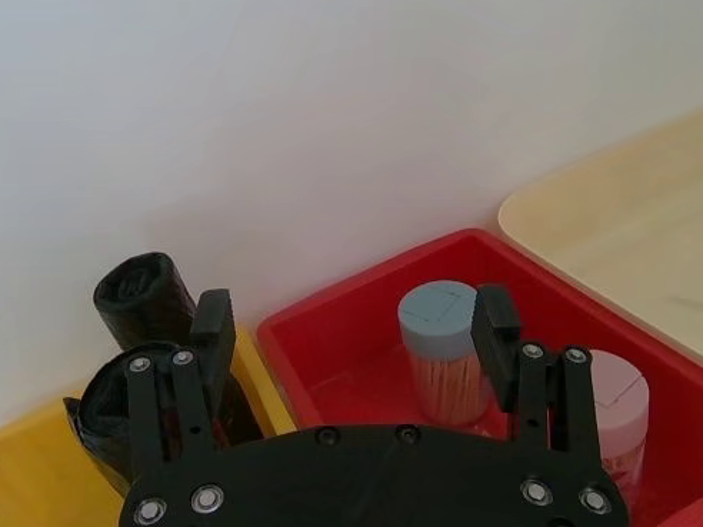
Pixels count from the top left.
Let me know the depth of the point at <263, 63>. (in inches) 12.8
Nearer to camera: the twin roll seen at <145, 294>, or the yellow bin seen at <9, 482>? twin roll
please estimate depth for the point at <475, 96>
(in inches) 15.9
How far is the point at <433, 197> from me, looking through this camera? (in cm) 42.0
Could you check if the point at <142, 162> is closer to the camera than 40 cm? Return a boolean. True
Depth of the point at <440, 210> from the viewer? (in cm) 42.7
